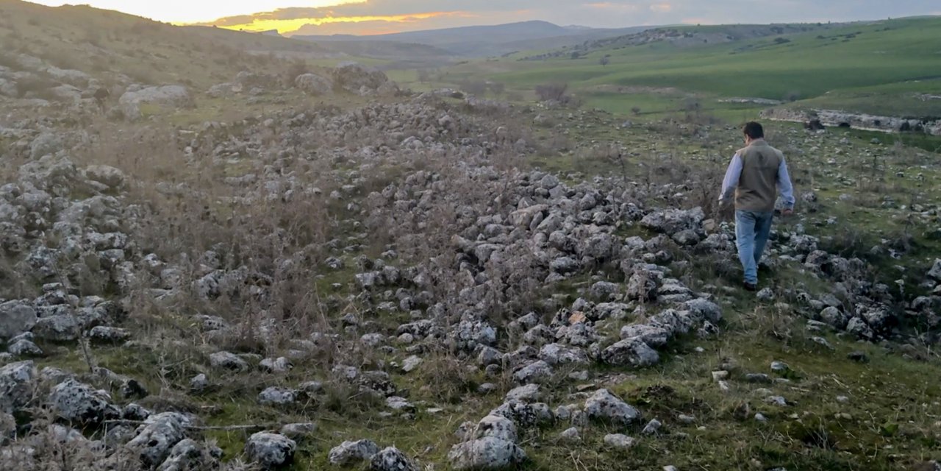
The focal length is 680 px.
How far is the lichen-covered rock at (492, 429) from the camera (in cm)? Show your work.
Edges: (470, 431), (517, 433)
Actual span: about 31.2 cm
Span in the image = sqrt((517 - 470)^2 + (433 - 431)^2) = 47 px
Distance = focal length * actual span / span in the image = 680 * 31.2 / 47 = 451.4 cm
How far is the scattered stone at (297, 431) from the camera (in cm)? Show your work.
Edges: (279, 431), (314, 430)
Actual span: about 24.4 cm
Span in the image = sqrt((314 - 279)^2 + (431 - 430)^2) = 35 px
Distance = focal length * actual span / span in the image = 680 * 24.4 / 35 = 474.1 cm
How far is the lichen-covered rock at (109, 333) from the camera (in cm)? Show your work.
Edges: (87, 334), (131, 334)
Actual span: about 39.6 cm
Span in the image = 131 - 87 = 44 px
Distance = focal length * actual span / span in the image = 680 * 39.6 / 44 = 612.0 cm
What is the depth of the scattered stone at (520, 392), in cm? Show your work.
Edges: (507, 392), (541, 394)
Actual span: about 27.0 cm
Span in the image = sqrt((541 - 507)^2 + (394 - 392)^2) = 34 px
Distance = focal length * actual span / span in the image = 680 * 27.0 / 34 = 540.0 cm
